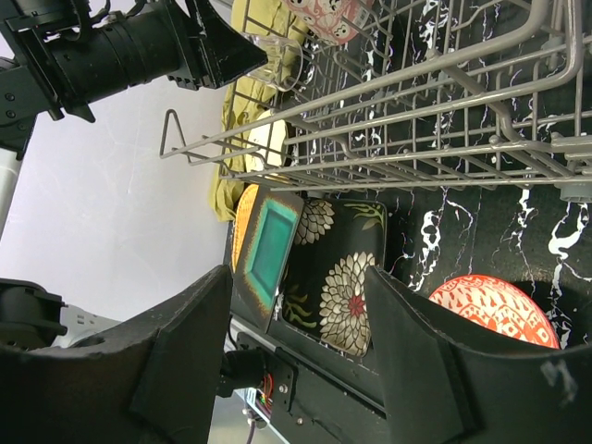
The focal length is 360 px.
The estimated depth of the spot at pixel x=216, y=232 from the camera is 90.4 centimetres.
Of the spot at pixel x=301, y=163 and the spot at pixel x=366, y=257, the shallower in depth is the spot at pixel x=366, y=257.
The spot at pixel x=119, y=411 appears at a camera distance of 6.0 centimetres.
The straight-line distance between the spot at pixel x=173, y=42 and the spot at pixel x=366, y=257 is 32.4 centimetres.
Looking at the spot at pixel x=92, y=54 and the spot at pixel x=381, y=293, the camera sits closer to the spot at pixel x=381, y=293.
